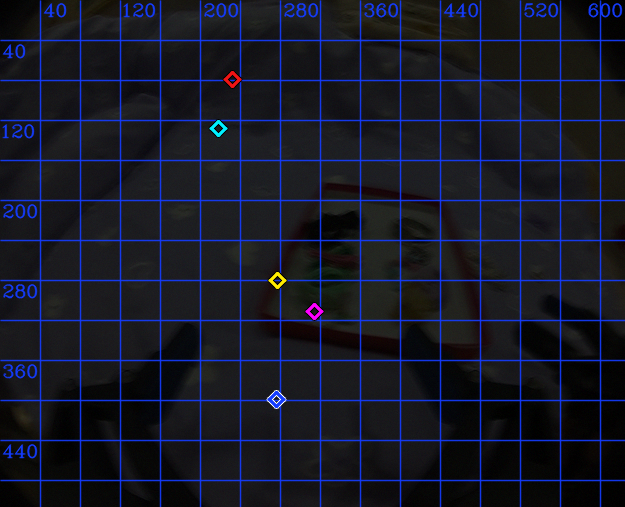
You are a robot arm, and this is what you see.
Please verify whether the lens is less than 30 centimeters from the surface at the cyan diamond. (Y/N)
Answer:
N
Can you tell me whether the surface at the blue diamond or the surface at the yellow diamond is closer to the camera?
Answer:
the surface at the blue diamond
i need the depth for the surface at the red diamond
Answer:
47.7 centimeters
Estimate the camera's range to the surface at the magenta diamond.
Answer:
23.0 centimeters
